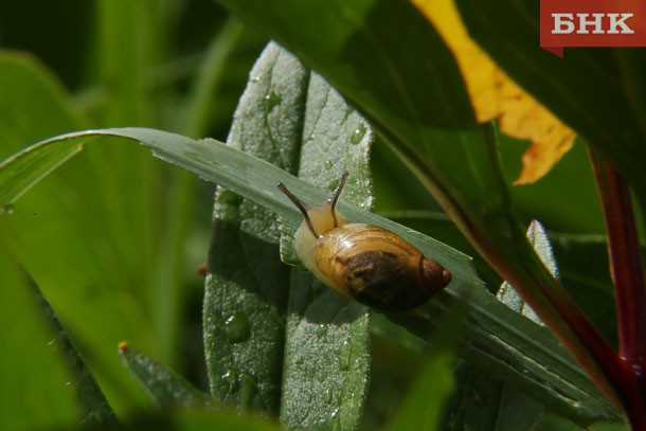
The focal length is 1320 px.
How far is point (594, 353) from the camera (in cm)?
11.0
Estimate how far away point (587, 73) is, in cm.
10.5
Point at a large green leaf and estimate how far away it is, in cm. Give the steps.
Pixel: (254, 245)
Endpoints: (235, 403), (273, 45)
Apparent span = √((273 − 235)² + (403 − 45)²) = 360 px
Actual span ≈ 3.6 cm
Depth = focal length × actual span ÷ apparent span = 1320 × 3.6 ÷ 360 = 13.2 cm
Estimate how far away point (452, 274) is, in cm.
12.4
